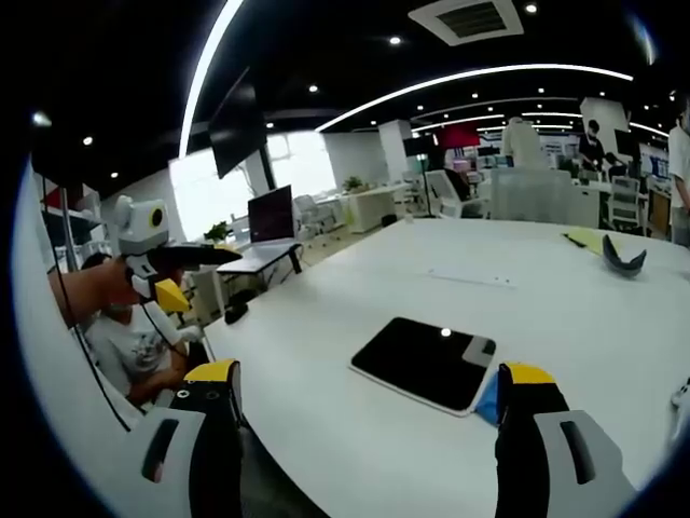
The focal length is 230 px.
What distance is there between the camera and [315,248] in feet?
12.915

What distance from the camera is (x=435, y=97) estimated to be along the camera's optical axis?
13.517 feet

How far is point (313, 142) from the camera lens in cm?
516.4

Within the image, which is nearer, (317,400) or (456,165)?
(317,400)

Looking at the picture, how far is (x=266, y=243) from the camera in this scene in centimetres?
100.3

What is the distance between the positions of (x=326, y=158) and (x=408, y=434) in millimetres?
6089

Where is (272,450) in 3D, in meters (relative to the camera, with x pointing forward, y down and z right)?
(0.237, 0.277, -0.132)

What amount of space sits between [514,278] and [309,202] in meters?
4.145

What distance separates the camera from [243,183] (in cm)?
410.1

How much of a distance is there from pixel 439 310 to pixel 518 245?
457 mm

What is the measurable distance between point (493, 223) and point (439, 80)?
3.535 meters

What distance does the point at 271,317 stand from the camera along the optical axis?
0.616 m

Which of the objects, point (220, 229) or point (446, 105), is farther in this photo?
point (446, 105)

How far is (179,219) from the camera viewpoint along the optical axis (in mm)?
3255

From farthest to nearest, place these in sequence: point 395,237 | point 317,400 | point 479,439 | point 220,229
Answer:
point 220,229 > point 395,237 > point 317,400 > point 479,439

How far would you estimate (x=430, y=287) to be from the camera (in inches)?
22.74

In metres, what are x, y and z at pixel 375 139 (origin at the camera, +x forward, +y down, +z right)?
(6.418, -3.977, 0.492)

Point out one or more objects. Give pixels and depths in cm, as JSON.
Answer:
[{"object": "monitor", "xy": [272, 213], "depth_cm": 95.0}]
